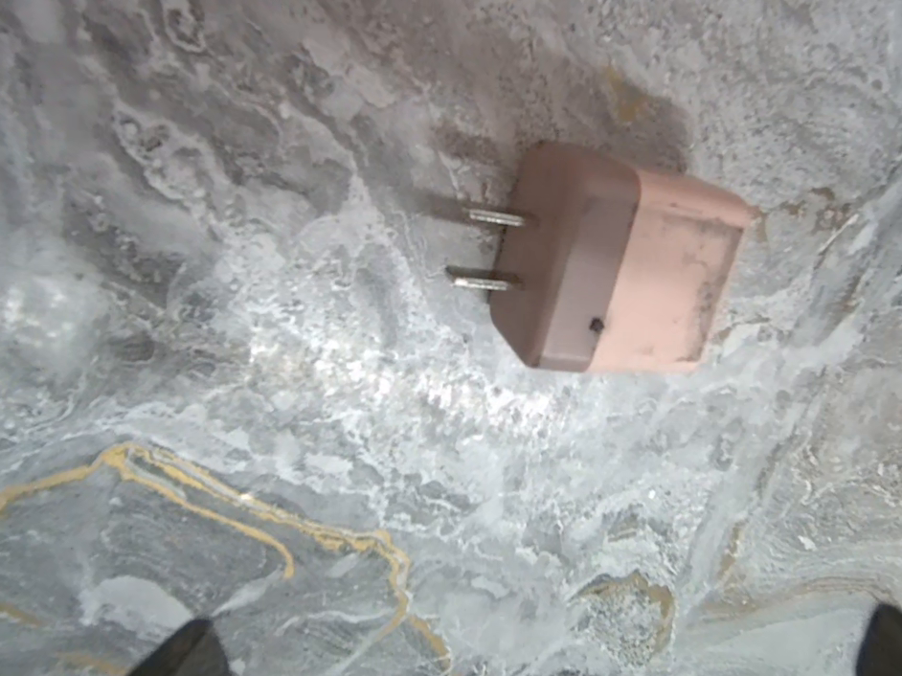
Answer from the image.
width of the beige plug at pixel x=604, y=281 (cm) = 4.9
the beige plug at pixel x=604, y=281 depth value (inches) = 4.9
